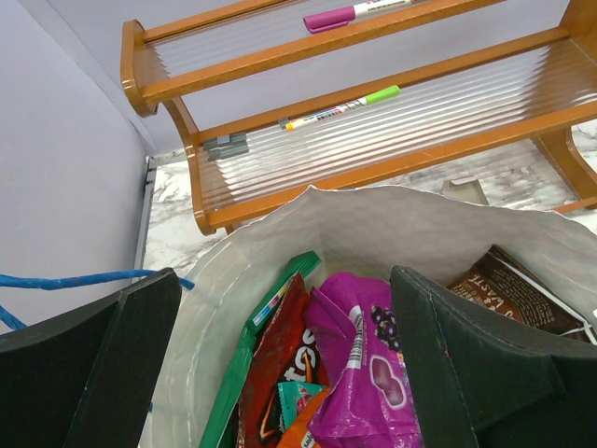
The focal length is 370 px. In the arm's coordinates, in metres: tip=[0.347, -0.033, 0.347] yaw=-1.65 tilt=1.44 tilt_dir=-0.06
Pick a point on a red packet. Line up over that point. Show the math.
Red packet: at (278, 362)
Spot straight below the gripper: (325, 365)
Offset right in the image ≈ -0.041 m
Offset up in the image ≈ 0.007 m
Image right, in the arm's axes = (cos(yaw), sin(yaw)) = (cos(-1.65), sin(-1.65)) = (-0.079, -0.997)
Image up, in the arm's axes = (-sin(yaw), cos(yaw)) = (0.997, -0.079)
Move = offset right · image right + offset up · image up = -0.041 · (-0.079, -0.997) + 0.007 · (0.997, -0.079) = (0.010, 0.040) m
Target = tip + move = (0.347, -0.033) + (0.010, 0.040) = (0.357, 0.007) m
Length of the move = √(0.010² + 0.040²) = 0.041 m
Lined up before moving (within 0.02 m)? 0.041 ≥ 0.02, so no
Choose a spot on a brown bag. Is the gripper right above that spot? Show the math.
Brown bag: at (512, 297)
Spot straight below the gripper: (325, 365)
Offset right in the image ≈ 0.151 m
Offset up in the image ≈ 0.043 m
Image right, in the arm's axes = (cos(yaw), sin(yaw)) = (cos(-1.65), sin(-1.65)) = (-0.079, -0.997)
Image up, in the arm's axes = (-sin(yaw), cos(yaw)) = (0.997, -0.079)
Move = offset right · image right + offset up · image up = 0.151 · (-0.079, -0.997) + 0.043 · (0.997, -0.079) = (0.031, -0.154) m
Target = tip + move = (0.347, -0.033) + (0.031, -0.154) = (0.378, -0.187) m
Length of the move = √(0.031² + (-0.154)²) = 0.157 m
Lined up (within 0.02 m)? 0.157 ≥ 0.02, so no
